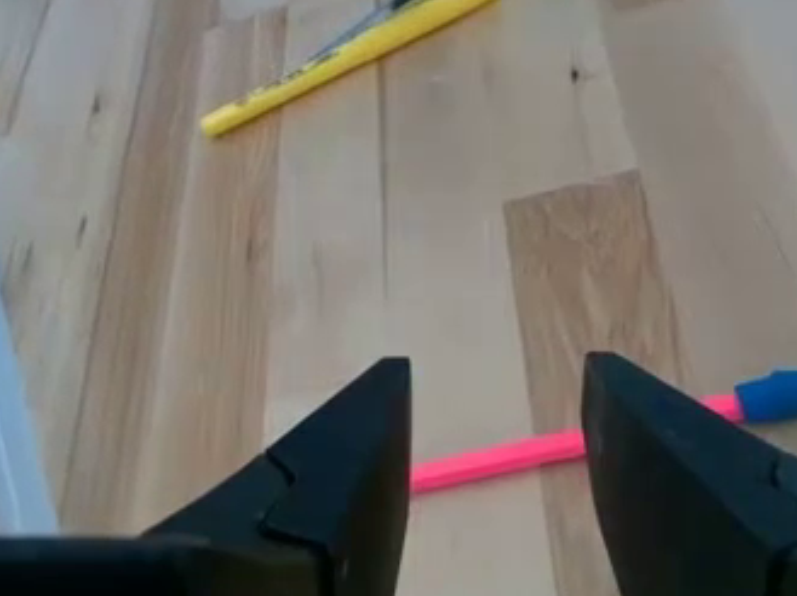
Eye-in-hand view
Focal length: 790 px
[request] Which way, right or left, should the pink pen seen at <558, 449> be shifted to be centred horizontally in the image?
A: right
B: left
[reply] B
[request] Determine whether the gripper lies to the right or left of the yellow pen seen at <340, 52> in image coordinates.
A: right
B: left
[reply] A
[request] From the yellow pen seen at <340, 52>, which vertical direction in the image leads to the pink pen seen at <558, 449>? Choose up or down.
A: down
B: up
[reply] A
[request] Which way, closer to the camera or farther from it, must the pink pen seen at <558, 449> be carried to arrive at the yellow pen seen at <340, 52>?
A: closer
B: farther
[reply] B
